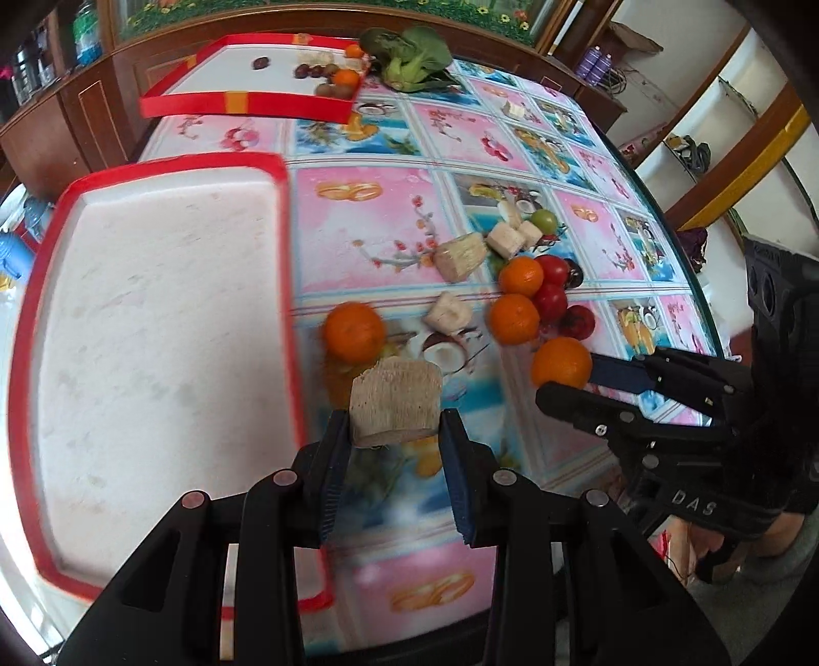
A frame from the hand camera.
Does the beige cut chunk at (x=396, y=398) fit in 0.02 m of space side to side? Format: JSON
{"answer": false}
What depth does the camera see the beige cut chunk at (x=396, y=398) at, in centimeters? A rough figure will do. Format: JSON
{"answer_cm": 11}
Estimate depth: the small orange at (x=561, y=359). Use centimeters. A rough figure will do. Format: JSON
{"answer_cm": 14}
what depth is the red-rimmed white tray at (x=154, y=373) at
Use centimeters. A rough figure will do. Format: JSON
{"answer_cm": 15}
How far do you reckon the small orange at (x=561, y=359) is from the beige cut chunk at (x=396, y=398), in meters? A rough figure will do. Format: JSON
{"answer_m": 0.09}
